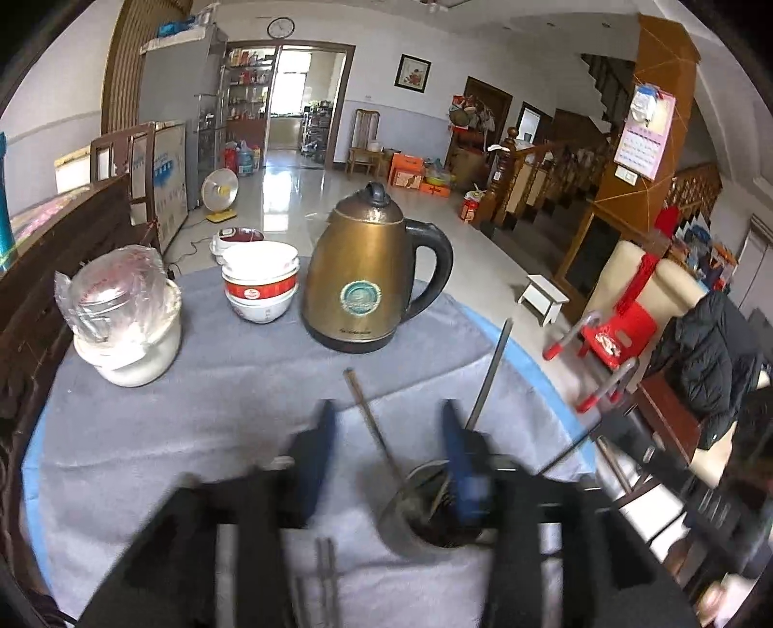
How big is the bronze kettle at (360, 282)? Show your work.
Physical size ≈ 22.4 cm
Edges: (316, 339), (411, 219)
Apparent size = √((411 - 316)² + (339 - 219)²) = 153 px
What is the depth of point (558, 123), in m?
3.830
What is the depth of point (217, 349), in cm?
39.5
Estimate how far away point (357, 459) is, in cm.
32.3
